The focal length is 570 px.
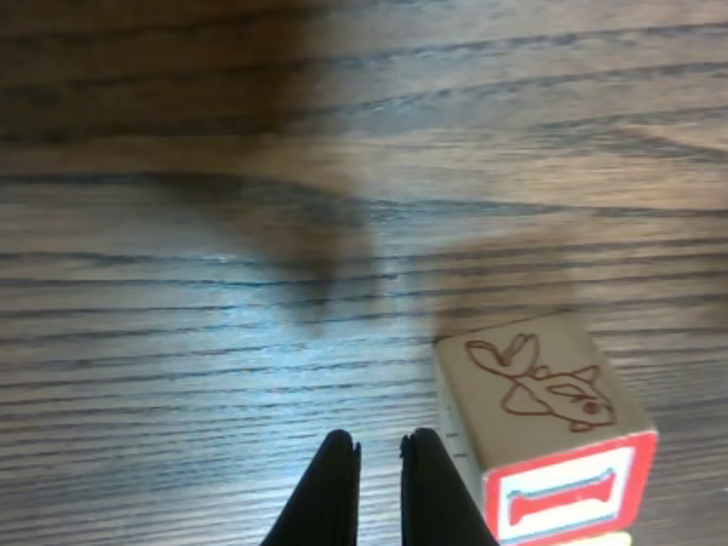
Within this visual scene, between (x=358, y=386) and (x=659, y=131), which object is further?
(x=358, y=386)

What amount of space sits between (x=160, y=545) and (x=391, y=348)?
0.260 ft

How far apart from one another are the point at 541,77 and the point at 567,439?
5.7 centimetres

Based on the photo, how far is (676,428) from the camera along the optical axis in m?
0.15

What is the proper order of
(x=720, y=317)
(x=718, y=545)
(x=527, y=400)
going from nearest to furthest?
(x=527, y=400) → (x=720, y=317) → (x=718, y=545)

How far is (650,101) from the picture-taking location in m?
0.09

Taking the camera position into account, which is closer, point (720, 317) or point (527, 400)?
point (527, 400)

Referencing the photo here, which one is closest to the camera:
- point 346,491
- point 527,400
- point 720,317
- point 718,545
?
point 346,491

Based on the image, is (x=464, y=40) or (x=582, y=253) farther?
(x=582, y=253)

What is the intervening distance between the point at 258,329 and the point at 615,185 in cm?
6.9

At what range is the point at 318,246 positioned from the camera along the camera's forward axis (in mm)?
95

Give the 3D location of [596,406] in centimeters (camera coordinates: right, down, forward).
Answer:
(3.9, 2.2, 9.5)

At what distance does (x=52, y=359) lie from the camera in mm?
100

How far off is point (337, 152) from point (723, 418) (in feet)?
0.42

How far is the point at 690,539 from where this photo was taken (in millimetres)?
187

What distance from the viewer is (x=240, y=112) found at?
80mm

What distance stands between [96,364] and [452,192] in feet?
0.23

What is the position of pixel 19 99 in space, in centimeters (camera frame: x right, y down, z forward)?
(-4.5, -2.3, 7.4)

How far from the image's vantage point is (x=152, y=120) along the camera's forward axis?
0.08 meters

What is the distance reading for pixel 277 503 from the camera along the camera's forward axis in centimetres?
13.5

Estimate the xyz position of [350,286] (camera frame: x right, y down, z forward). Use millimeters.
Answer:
(-2, 2, 101)

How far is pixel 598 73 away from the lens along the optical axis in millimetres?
85
